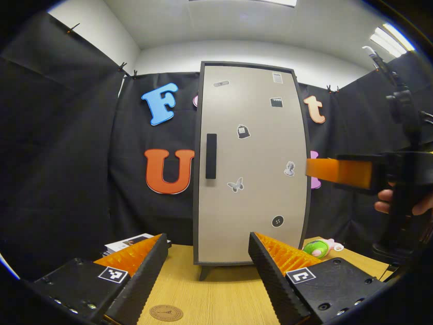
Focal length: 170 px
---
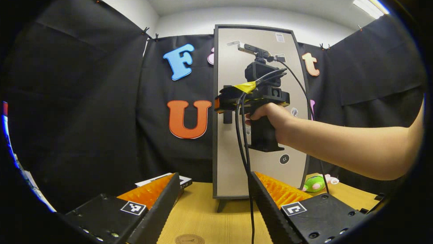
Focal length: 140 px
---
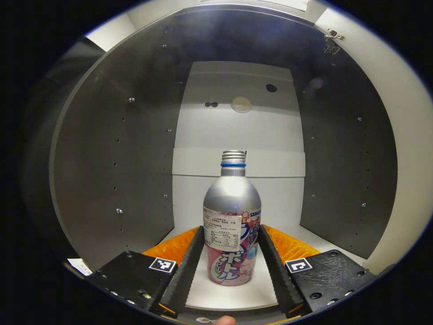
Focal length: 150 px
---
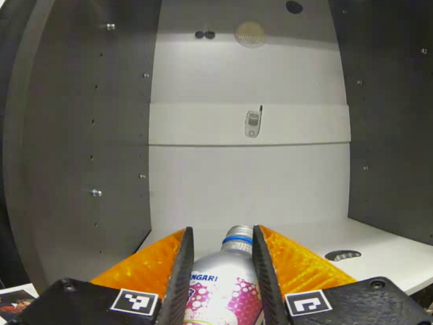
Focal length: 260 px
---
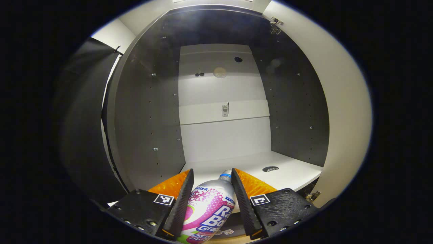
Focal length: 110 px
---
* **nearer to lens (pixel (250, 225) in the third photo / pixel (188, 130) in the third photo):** Pixel (250, 225) in the third photo.
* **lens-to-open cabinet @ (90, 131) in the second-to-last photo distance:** 189 millimetres.
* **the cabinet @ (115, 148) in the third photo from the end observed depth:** 148 millimetres.
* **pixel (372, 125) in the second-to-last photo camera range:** 342 millimetres.
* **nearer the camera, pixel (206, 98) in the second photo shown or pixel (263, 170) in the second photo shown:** Pixel (263, 170) in the second photo shown.
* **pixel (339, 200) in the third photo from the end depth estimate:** 191 millimetres.
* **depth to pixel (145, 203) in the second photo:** 82 millimetres.
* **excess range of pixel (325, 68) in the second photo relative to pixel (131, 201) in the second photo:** 886 millimetres.
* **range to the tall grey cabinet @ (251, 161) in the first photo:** 501 millimetres.
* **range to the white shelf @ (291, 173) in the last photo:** 182 millimetres.
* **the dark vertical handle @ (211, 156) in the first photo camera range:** 483 millimetres.
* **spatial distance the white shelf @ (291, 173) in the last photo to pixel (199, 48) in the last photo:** 651 millimetres.
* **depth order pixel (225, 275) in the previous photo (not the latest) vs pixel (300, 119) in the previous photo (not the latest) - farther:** Pixel (300, 119) in the previous photo (not the latest).
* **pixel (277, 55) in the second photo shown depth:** 486 millimetres.
